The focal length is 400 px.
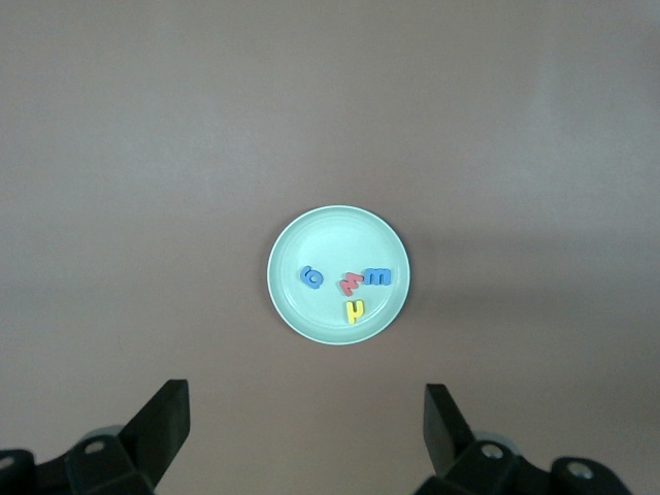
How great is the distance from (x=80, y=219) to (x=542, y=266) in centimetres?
67.7

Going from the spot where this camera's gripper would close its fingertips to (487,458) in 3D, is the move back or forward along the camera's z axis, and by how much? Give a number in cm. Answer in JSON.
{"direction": "back", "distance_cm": 6.2}

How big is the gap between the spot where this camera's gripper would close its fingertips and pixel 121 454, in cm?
7.7

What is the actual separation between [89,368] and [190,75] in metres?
0.461

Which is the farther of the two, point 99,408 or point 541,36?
point 99,408

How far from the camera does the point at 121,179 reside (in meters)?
0.566

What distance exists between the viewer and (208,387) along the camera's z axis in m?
0.610

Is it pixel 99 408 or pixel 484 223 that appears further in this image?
pixel 99 408

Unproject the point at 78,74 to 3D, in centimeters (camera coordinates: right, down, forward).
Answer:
(-35.0, -24.4, 54.5)

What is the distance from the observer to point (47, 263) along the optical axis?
58.3cm

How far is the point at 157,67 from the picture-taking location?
54.4cm

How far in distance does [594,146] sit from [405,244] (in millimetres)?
299

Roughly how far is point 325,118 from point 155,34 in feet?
0.841

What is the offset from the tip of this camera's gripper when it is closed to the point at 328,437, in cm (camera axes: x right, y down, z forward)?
(0.3, 22.8, 45.8)

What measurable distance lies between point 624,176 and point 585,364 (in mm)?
284

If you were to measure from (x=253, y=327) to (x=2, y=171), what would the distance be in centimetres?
41.9

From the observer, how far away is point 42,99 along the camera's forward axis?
550mm

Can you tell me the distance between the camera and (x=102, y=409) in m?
0.616

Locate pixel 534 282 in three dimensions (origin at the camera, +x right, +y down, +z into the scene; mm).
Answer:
(298, 45, 587)

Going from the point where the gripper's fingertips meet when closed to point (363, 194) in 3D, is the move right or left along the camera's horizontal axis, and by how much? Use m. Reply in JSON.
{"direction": "right", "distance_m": 0.053}

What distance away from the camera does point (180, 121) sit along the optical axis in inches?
21.83

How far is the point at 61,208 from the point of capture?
1.874 feet

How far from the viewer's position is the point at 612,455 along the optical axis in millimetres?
627

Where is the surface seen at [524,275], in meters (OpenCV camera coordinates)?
(0.282, 0.035, 0.586)
